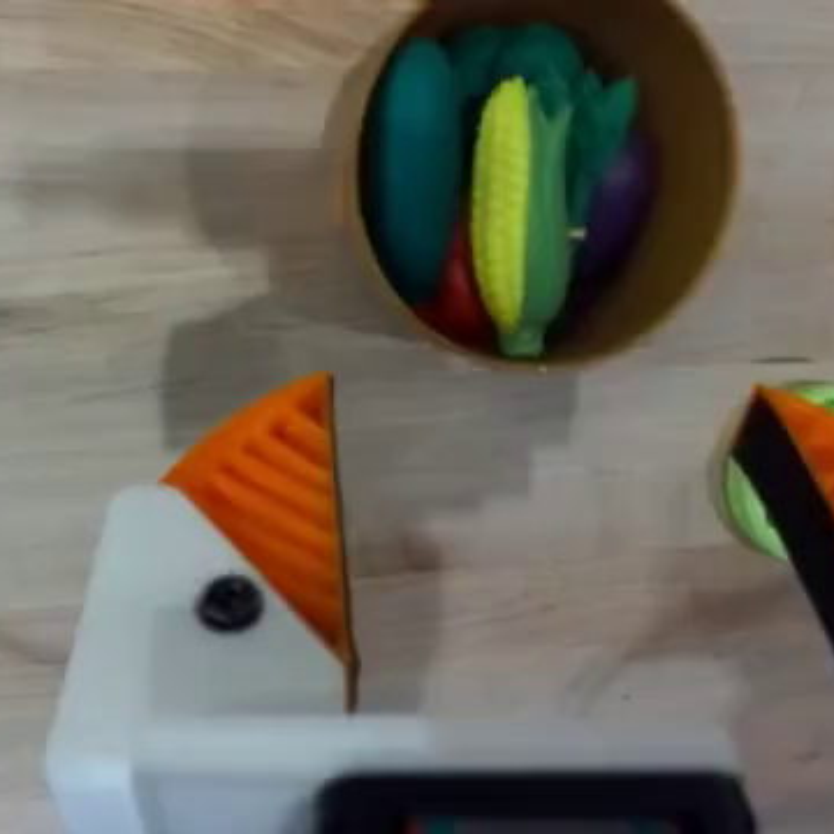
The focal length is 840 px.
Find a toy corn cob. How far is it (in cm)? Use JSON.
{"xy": [520, 209], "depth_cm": 28.7}
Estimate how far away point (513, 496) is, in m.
0.400
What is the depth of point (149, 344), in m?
0.375
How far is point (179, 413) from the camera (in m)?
0.378
